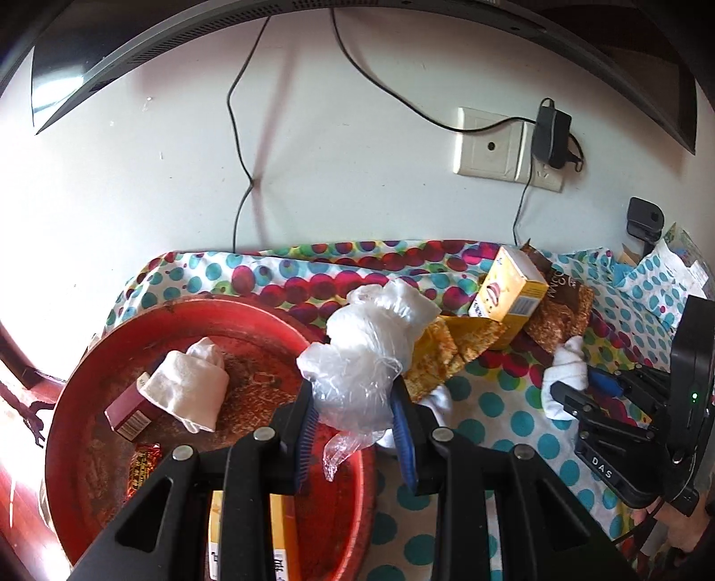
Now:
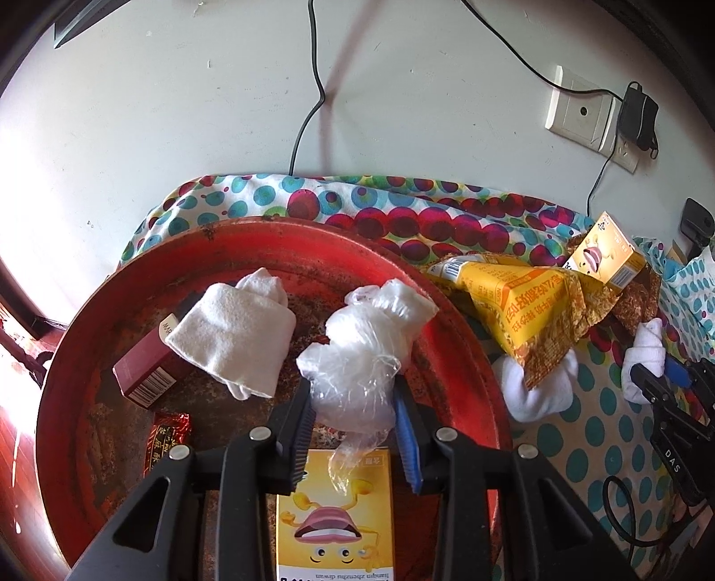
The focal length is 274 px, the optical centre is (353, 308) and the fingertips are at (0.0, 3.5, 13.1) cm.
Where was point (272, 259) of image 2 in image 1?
[219, 327]
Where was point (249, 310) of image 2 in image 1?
[192, 369]
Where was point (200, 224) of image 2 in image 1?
[165, 299]
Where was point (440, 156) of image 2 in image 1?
[357, 219]
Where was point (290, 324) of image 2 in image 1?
[223, 379]
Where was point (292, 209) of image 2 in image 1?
[234, 283]
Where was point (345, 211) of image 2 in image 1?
[275, 282]
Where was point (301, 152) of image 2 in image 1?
[241, 230]
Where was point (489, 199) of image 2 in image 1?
[408, 250]
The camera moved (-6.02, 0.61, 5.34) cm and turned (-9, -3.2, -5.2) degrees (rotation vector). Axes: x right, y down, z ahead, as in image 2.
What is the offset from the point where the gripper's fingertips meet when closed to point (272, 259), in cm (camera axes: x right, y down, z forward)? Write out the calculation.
In image 1: (219, 327)
Lens distortion: too large to triangulate
Estimated depth ≈ 22.1 cm
Right of the camera ≈ -6.8 cm
Down from the camera ≈ -4.1 cm
From the fingertips = (right, down, depth) − fingertips = (-6.8, -4.1, 22.1) − (0.0, 3.5, 13.1) = (-6.8, -7.6, 9.0) cm
Between the fingers? no
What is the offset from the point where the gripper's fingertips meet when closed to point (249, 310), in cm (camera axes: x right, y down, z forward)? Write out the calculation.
In image 1: (192, 369)
Lens distortion: too large to triangulate
Estimated depth ≈ 14.4 cm
Right of the camera ≈ -5.8 cm
Down from the camera ≈ 0.1 cm
From the fingertips = (right, down, depth) − fingertips = (-5.8, 0.1, 14.4) − (0.0, 3.5, 13.1) = (-5.8, -3.4, 1.3) cm
Between the fingers? no
